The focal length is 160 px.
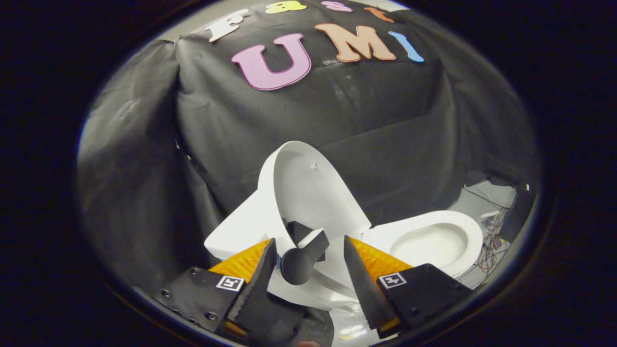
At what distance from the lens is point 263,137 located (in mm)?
548

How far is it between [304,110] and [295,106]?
36mm

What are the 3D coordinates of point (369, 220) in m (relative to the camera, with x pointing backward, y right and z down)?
(-0.729, 0.283, 0.230)

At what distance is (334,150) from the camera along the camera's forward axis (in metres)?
0.601

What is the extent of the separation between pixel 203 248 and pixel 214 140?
1.482 feet

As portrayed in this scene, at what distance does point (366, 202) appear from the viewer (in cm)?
69.1

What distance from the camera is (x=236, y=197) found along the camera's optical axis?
597mm

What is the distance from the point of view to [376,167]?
643 mm

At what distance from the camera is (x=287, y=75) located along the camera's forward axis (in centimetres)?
46.7

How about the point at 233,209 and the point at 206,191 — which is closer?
the point at 206,191

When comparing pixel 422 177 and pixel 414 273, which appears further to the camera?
pixel 422 177

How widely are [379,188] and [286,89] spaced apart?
62.0cm

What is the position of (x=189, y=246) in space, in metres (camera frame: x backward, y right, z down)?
(-0.315, -0.363, 0.227)

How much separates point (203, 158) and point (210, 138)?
97mm

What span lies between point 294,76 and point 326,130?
0.280m

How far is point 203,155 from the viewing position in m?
0.516

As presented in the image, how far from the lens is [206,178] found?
1.726ft

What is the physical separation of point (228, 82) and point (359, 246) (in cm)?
71.6

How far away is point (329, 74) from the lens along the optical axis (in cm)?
48.6

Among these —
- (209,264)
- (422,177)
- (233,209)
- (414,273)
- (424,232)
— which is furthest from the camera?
(422,177)

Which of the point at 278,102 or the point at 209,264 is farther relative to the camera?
the point at 278,102

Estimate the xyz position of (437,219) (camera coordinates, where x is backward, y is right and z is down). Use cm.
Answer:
(-37.9, 40.6, 14.6)

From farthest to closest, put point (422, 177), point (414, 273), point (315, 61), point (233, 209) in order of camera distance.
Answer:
point (422, 177)
point (233, 209)
point (315, 61)
point (414, 273)
